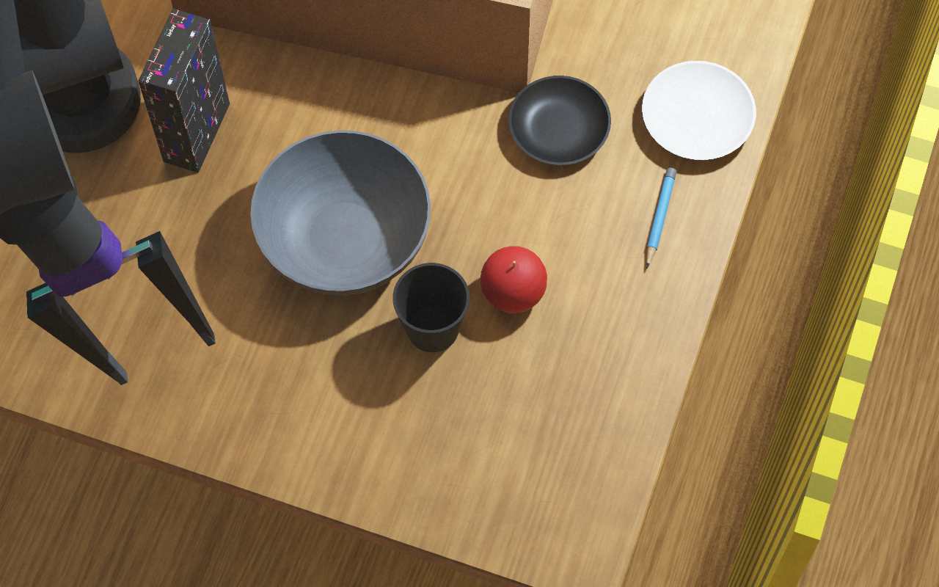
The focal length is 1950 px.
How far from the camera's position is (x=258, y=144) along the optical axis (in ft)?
6.86

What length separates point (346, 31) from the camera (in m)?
2.09

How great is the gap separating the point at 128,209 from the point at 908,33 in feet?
3.47

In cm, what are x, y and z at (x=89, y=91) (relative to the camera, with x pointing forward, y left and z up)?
(203.7, 39.7, 21.1)

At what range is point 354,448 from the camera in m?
1.95

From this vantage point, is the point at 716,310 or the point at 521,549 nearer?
the point at 521,549

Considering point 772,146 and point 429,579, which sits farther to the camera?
point 772,146

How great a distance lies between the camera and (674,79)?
2.11 meters

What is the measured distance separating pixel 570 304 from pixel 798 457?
323mm

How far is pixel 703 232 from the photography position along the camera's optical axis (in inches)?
80.52

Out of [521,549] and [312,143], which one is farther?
[312,143]

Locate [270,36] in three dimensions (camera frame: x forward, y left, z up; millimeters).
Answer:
(2142, 219, 283)

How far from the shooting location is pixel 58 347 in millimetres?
1995

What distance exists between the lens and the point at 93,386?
1.98 metres

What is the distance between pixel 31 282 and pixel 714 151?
730 millimetres

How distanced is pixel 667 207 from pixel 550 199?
123 mm

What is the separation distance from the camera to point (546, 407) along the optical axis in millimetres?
1965
